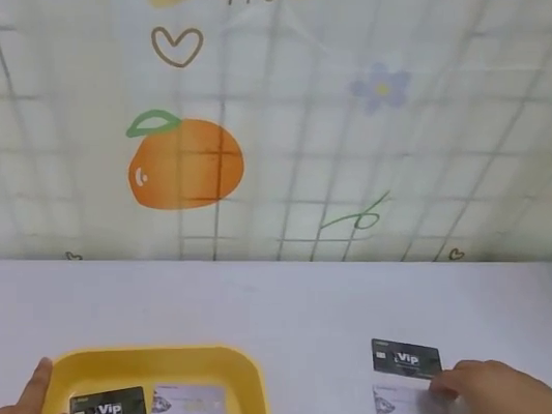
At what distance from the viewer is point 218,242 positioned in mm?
787

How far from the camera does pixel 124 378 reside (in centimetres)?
57.7

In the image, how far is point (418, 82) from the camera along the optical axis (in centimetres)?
62.0

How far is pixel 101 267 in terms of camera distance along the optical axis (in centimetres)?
75.7

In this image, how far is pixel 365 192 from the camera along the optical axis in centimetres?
73.8

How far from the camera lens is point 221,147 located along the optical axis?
663 mm

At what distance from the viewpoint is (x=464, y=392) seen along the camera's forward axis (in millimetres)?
539

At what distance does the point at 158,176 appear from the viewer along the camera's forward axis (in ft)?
2.198

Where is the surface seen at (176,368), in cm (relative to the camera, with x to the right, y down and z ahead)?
(-11.8, 21.3, 58.8)

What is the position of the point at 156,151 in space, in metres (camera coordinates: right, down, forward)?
(-0.151, -0.077, 0.641)

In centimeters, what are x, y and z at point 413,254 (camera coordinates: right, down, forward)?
(21.6, 8.6, 85.0)

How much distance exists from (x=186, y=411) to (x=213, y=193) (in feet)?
1.053

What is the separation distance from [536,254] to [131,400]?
2.224ft

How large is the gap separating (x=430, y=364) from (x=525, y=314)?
0.176m

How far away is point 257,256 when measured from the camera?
31.82 inches
